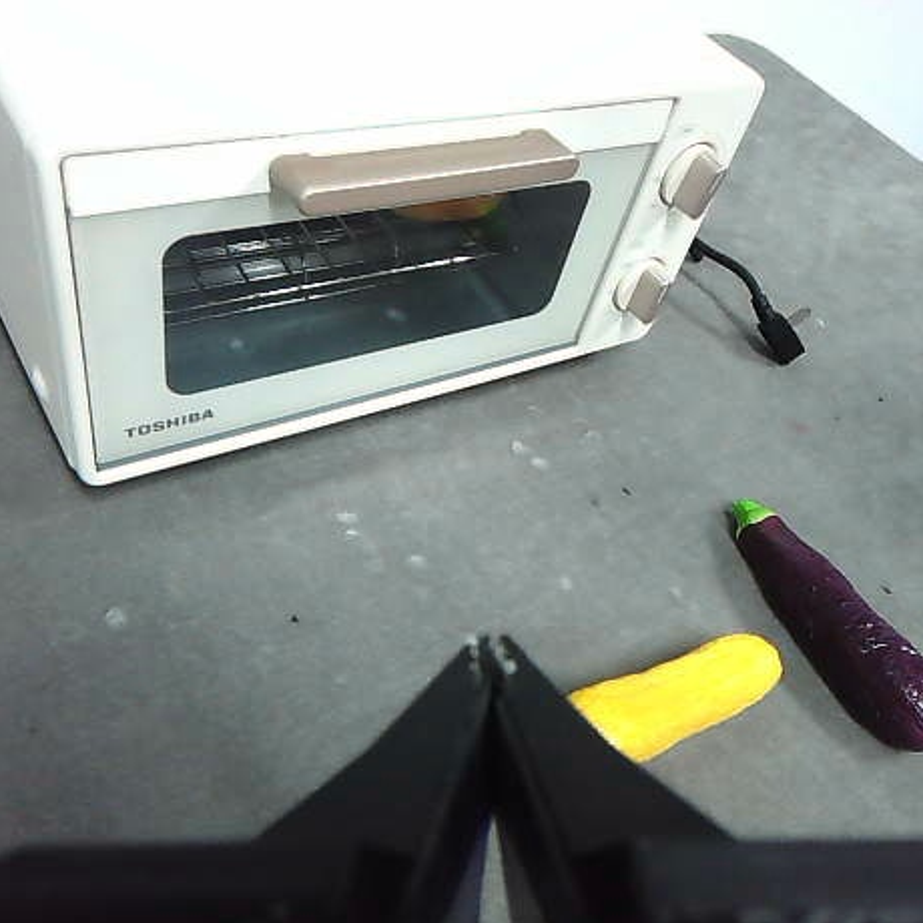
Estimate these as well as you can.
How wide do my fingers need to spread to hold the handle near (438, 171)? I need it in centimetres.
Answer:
2.3 cm
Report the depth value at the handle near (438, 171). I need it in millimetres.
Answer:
369 mm
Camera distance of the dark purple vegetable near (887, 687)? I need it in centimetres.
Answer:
45.5 cm
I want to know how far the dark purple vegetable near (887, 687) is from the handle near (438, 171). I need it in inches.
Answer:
12.9 in
